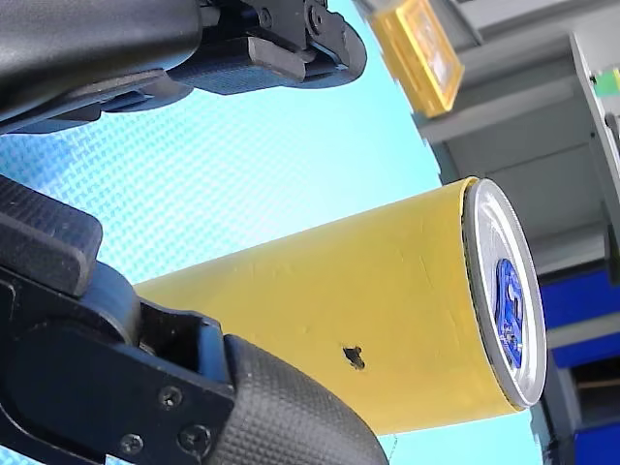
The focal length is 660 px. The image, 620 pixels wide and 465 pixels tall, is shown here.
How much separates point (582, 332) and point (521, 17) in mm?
1296

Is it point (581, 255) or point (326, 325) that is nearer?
point (326, 325)

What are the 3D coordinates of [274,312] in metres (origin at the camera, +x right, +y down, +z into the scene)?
(0.002, 0.010, 0.141)

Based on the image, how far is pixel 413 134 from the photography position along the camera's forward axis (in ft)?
1.676

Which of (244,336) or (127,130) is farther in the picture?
(127,130)

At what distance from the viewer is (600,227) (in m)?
2.326

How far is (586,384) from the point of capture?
3074 mm

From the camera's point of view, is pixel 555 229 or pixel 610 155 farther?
pixel 555 229

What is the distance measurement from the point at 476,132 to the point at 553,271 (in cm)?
68.8

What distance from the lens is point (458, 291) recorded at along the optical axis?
0.119 m

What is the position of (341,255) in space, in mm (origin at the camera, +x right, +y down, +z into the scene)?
(16, -2, 137)

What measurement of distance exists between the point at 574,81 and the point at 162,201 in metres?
1.469

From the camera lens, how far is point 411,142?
0.501m

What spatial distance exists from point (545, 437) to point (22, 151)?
3234 millimetres

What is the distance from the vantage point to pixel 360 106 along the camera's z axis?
43.9 centimetres

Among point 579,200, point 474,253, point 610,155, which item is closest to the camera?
point 474,253

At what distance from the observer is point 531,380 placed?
135 mm

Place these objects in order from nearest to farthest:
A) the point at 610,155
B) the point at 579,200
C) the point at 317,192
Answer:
the point at 317,192
the point at 610,155
the point at 579,200

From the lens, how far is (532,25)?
2.157 m

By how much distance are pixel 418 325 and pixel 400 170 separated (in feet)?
1.179

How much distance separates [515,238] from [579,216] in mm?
2520

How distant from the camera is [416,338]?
0.124 metres

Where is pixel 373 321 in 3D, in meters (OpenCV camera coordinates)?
(0.021, 0.011, 0.128)
